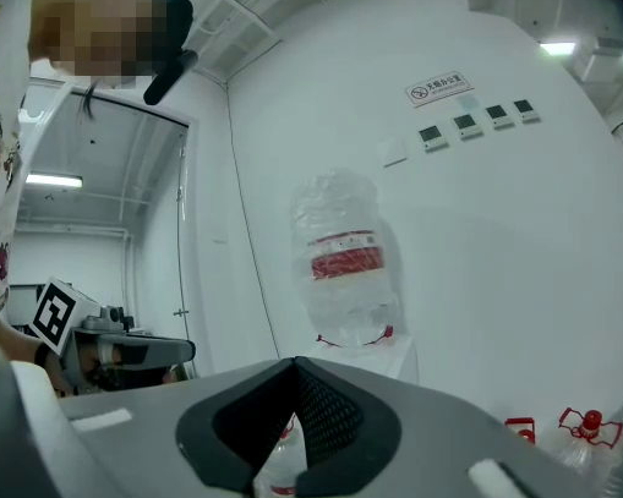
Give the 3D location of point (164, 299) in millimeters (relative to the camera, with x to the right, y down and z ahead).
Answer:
(-1864, 608, 1881)

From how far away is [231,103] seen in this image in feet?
4.288

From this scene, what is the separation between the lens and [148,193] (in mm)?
2615

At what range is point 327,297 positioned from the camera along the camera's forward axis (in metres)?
0.442

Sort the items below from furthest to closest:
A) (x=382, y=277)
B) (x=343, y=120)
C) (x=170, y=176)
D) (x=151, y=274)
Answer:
1. (x=151, y=274)
2. (x=170, y=176)
3. (x=343, y=120)
4. (x=382, y=277)

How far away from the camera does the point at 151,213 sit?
262.5 cm

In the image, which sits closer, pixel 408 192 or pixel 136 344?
pixel 136 344

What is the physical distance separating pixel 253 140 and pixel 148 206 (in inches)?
127.20

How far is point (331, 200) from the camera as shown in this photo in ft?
1.449

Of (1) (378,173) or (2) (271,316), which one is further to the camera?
(2) (271,316)

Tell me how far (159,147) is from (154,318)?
2.622m

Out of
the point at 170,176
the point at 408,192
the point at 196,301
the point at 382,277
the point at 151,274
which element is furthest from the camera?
the point at 151,274

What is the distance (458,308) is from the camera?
47.0cm

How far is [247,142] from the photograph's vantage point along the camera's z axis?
1084 millimetres

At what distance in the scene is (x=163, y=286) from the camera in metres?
1.928

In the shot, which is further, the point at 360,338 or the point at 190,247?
the point at 190,247

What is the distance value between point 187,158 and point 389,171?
119.1 cm

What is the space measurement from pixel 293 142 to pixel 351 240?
70.1cm

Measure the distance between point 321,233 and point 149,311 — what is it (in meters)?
3.585

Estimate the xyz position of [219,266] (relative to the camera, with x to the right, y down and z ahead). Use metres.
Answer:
(-0.541, 0.095, 1.008)

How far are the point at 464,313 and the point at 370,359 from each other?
34.1 centimetres

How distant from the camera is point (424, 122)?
55.8 cm

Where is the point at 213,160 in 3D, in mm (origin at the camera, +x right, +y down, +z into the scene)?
(-677, -638, 1152)
